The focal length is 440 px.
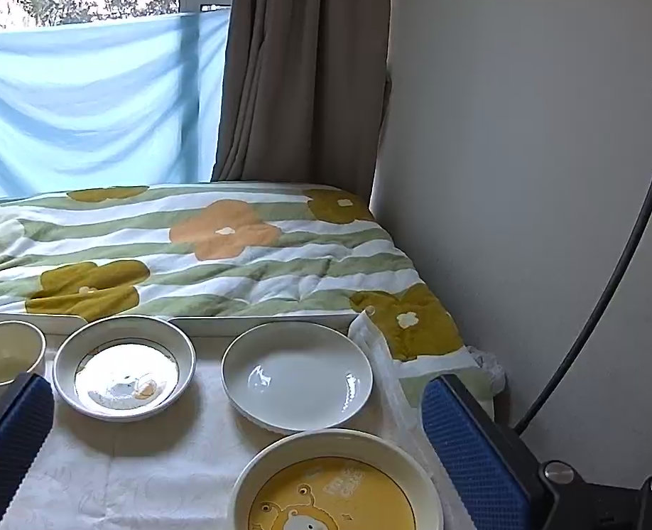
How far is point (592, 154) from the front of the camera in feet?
2.294

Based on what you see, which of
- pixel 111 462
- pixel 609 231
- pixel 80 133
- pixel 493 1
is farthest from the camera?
pixel 80 133

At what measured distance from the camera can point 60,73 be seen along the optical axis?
1.276 metres

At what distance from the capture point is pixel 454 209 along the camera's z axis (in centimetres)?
118.2

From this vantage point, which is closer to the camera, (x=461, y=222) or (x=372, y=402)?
(x=372, y=402)

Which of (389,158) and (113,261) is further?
(389,158)

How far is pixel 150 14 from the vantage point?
1345 mm

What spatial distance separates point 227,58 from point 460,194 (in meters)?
0.880

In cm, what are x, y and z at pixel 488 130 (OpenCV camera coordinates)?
(41.5, -32.3, 100.1)

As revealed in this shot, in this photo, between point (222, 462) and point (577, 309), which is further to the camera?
point (577, 309)

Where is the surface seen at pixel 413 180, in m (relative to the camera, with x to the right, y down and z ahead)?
(0.287, -0.267, 1.383)

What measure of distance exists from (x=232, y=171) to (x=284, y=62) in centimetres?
44.0

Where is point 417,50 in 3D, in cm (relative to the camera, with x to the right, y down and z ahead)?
(31.6, -66.4, 125.1)

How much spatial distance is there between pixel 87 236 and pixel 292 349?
2.668 feet

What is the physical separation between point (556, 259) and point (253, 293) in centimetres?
67.7

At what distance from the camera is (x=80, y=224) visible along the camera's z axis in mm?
1108

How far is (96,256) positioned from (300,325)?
68.5 cm

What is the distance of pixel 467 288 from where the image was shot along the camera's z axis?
1.145 metres

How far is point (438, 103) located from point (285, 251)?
2.047ft

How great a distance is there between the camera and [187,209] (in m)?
1.236

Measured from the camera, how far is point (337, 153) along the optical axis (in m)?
1.592

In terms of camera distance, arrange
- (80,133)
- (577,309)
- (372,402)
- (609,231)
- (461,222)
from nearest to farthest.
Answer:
(372,402) < (609,231) < (577,309) < (461,222) < (80,133)

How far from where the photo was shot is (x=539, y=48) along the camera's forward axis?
2.541 feet
